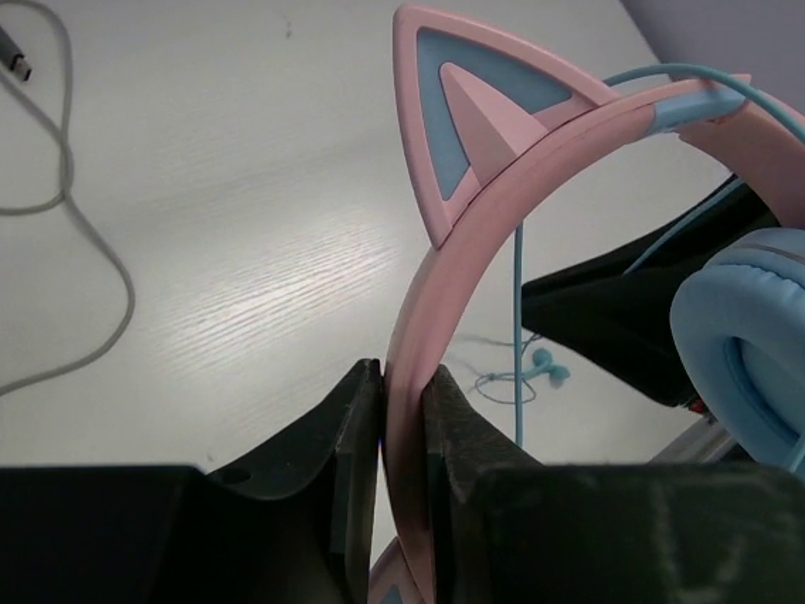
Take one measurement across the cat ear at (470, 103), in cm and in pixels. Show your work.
Real span ≈ 4.0 cm
Edge pixels: (396, 14), (515, 157)
Apparent span = √((515 - 396)² + (157 - 14)²) = 186 px
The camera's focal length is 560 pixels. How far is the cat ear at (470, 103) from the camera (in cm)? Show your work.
Depth = focal length × real span / apparent span = 560 × 4.0 / 186 = 12.0 cm
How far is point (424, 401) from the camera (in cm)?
11.4
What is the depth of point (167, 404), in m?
0.378
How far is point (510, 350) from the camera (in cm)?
48.9
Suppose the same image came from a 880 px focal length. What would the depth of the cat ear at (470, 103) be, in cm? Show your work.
Depth = focal length × real span / apparent span = 880 × 4.0 / 186 = 18.9 cm
